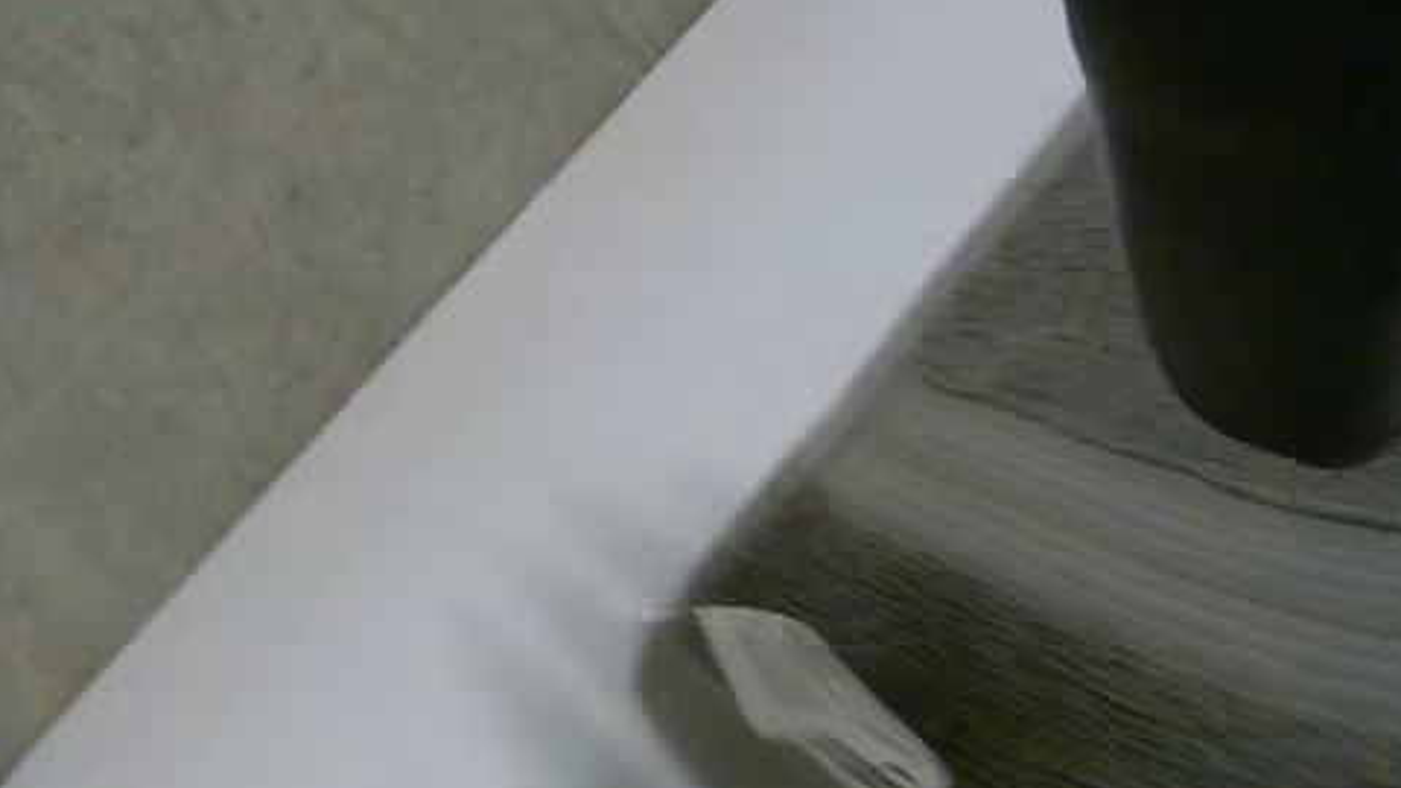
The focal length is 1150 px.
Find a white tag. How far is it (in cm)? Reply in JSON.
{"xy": [821, 716], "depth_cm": 24.4}
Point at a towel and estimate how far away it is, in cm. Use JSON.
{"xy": [1192, 693], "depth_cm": 19.4}
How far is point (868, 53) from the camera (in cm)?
48.2
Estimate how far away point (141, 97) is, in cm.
58.0
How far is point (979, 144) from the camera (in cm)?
36.8
